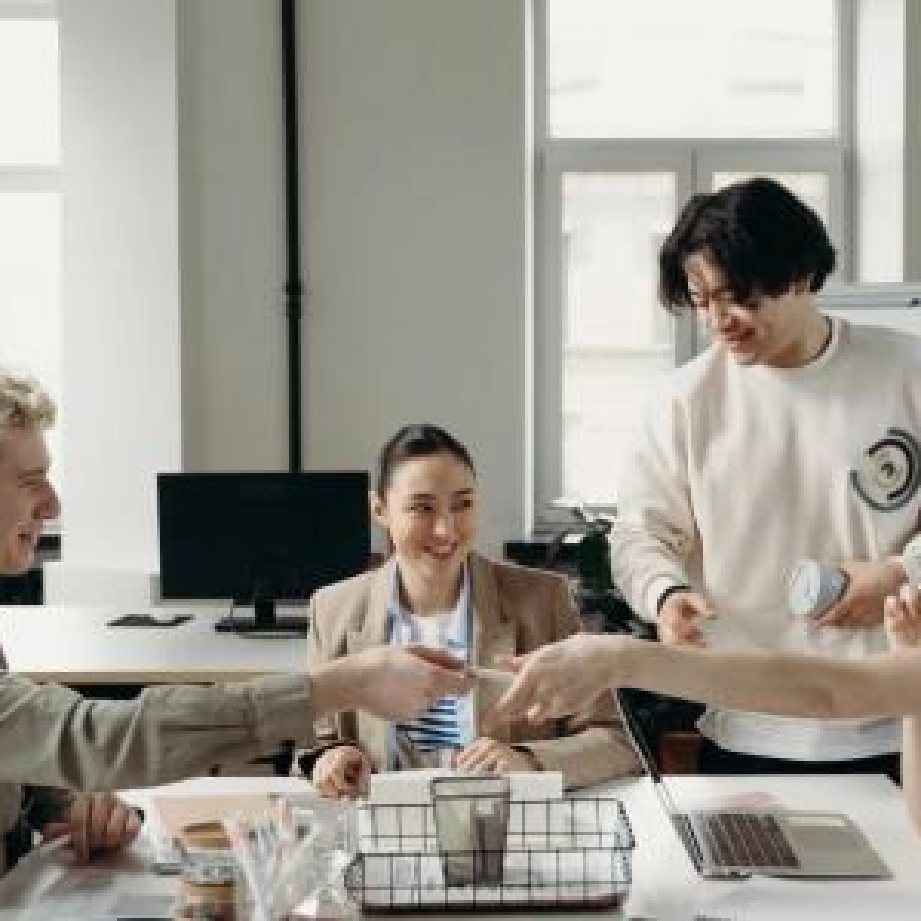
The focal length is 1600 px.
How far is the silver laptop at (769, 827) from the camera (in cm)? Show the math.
Endpoints: (620, 717), (891, 876)
Physical size ≈ 38.8 cm
Apparent size = √((891 − 620)² + (876 − 717)²) = 314 px
Depth = focal length × physical size ÷ apparent size = 1600 × 38.8 ÷ 314 = 197.7 cm
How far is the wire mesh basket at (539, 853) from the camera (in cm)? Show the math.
Endpoints: (352, 860), (633, 857)
Physical size ≈ 32.2 cm
Apparent size = √((633 − 352)² + (860 − 857)²) = 281 px
Depth = focal length × physical size ÷ apparent size = 1600 × 32.2 ÷ 281 = 183.3 cm
